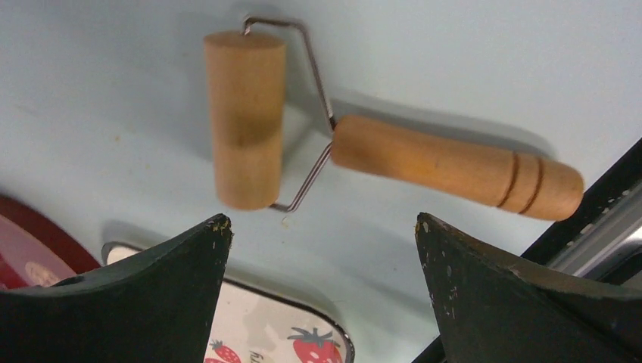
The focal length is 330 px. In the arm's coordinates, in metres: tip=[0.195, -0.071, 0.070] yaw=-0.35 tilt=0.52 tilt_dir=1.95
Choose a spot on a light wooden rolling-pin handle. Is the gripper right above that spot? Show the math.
Light wooden rolling-pin handle: pixel (522, 183)
Spot straight below the gripper: (358, 167)
Gap right in the picture: about 0.082 m
Gap up in the picture: about 0.016 m, after correcting for the viewing angle (in raw pixels, the point is below the landing spot)
Picture right, in the arm's axes = (cos(yaw), sin(yaw)) = (cos(-0.35), sin(-0.35)) = (0.939, -0.343)
Picture up, in the arm's axes = (-sin(yaw), cos(yaw)) = (0.343, 0.939)
Move = gap right * picture right + gap up * picture up = 0.082 * (0.939, -0.343) + 0.016 * (0.343, 0.939) = (0.082, -0.013) m
Target = tip + move = (0.195, -0.071) + (0.082, -0.013) = (0.277, -0.084) m
Length of the move = sqrt(0.082^2 + (-0.013)^2) = 0.083 m
Lined up (within 0.02 m)? 0.083 >= 0.02, so no
